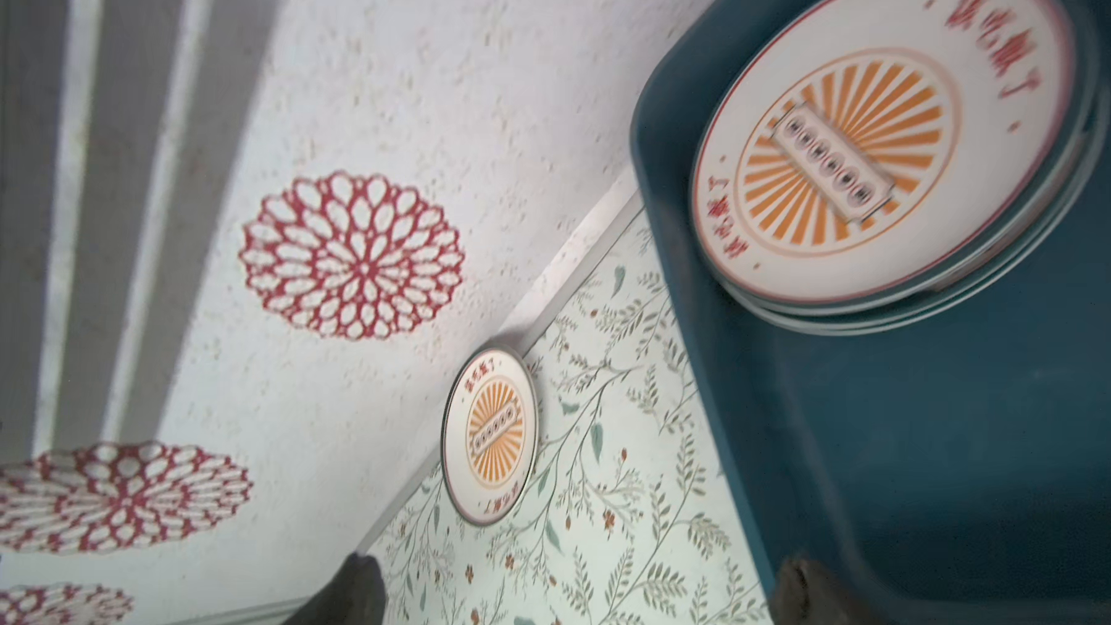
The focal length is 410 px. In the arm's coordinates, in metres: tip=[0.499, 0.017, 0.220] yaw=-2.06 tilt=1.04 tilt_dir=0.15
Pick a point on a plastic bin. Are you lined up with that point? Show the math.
Plastic bin: pixel (960, 456)
Spot straight below the gripper: (831, 524)
Error right in the picture ≈ 0.059 m
Error up in the picture ≈ 0.031 m
Picture right, in the arm's axes = (cos(yaw), sin(yaw)) = (cos(-2.06), sin(-2.06)) = (-0.470, -0.883)
Picture up, in the arm's axes = (-sin(yaw), cos(yaw)) = (0.883, -0.470)
Move = error right * picture right + error up * picture up = 0.059 * (-0.470, -0.883) + 0.031 * (0.883, -0.470) = (0.000, -0.067) m
Goal = tip + move = (0.499, 0.017) + (0.000, -0.067) = (0.499, -0.050) m
Distance to move = sqrt(0.000^2 + (-0.067)^2) = 0.067 m
Lined up (within 0.02 m)? 0.067 >= 0.02, so no
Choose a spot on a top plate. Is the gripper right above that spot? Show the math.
Top plate: pixel (882, 131)
Spot straight below the gripper: (831, 524)
Error right in the picture ≈ 0.061 m
Error up in the picture ≈ 0.185 m
Picture right, in the arm's axes = (cos(yaw), sin(yaw)) = (cos(-2.06), sin(-2.06)) = (-0.470, -0.883)
Picture up, in the arm's axes = (-sin(yaw), cos(yaw)) = (0.883, -0.470)
Move = error right * picture right + error up * picture up = 0.061 * (-0.470, -0.883) + 0.185 * (0.883, -0.470) = (0.135, -0.141) m
Goal = tip + move = (0.499, 0.017) + (0.135, -0.141) = (0.634, -0.124) m
Distance to move = sqrt(0.135^2 + (-0.141)^2) = 0.195 m
Lined up (within 0.02 m)? 0.195 >= 0.02, so no
